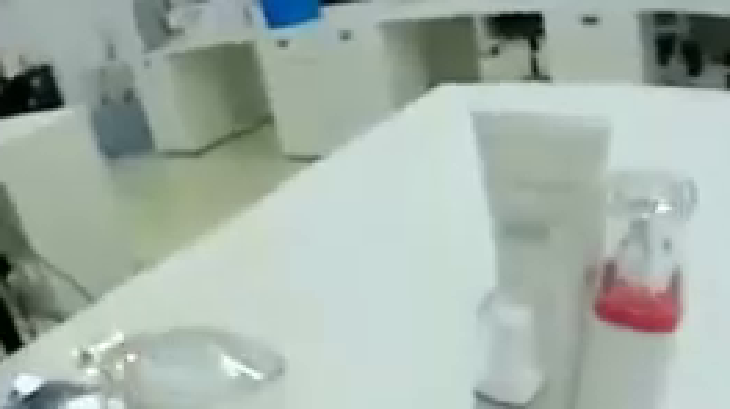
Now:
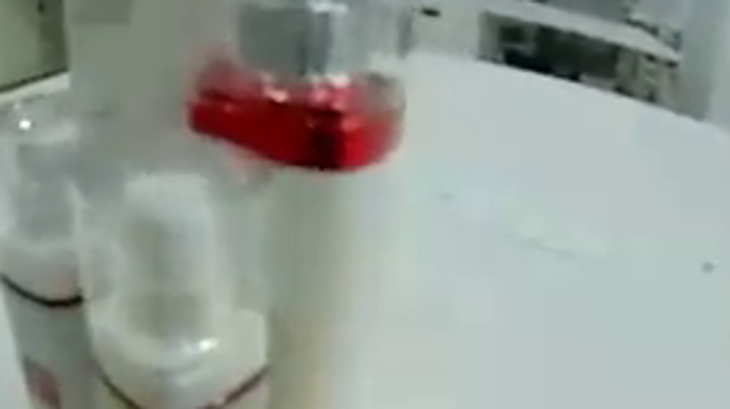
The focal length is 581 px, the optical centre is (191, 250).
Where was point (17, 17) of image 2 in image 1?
[201, 83]
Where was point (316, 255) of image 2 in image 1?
[651, 372]
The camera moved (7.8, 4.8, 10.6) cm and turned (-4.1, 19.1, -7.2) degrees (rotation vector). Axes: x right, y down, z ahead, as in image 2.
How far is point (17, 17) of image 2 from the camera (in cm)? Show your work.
Same point in image 1: (201, 83)
Lens distortion: too large to triangulate
Depth by eye ≈ 330.2 cm
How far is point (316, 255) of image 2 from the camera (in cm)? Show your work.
Same point in image 1: (651, 372)
Lens distortion: too large to triangulate
Depth by eye ≈ 10.2 cm
